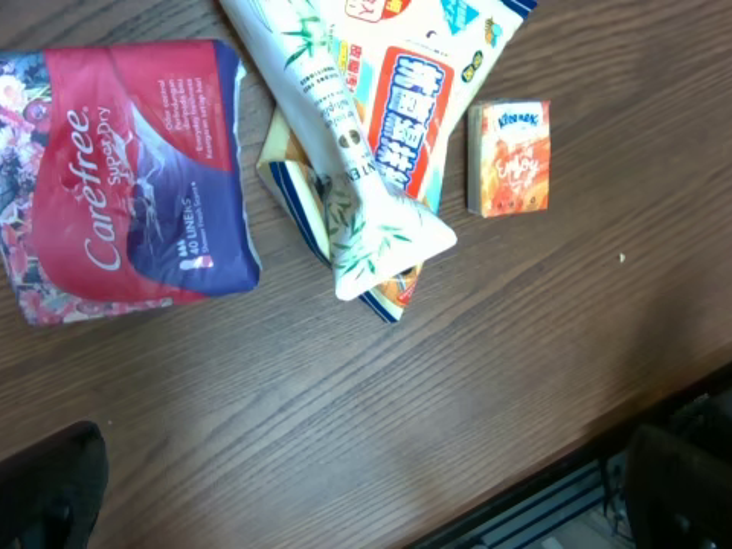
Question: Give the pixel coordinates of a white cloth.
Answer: white cloth not visible

